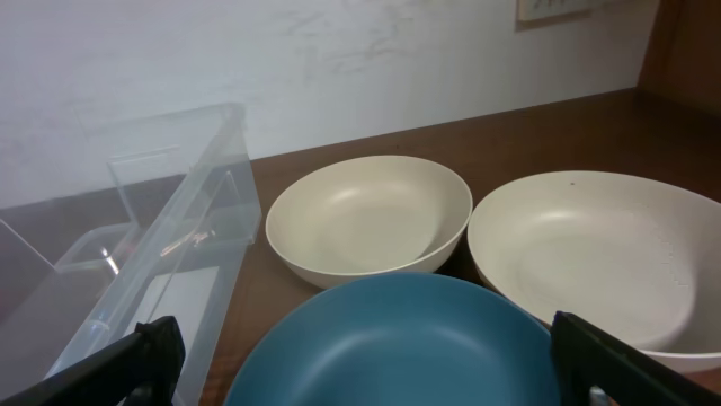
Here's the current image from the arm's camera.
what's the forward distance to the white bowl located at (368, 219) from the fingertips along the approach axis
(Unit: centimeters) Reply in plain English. I'd say 30.5 cm.
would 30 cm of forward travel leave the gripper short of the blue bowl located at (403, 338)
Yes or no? no
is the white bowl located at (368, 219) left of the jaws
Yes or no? no
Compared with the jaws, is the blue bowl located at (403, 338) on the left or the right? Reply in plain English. Hmm, right.
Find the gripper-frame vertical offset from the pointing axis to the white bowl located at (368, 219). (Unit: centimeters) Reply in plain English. The gripper should go 12.3 cm down.
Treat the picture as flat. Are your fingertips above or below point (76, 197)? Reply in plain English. The fingertips appear below point (76, 197) in the picture.
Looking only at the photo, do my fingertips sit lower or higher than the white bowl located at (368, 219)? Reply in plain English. The fingertips are lower in the photo.
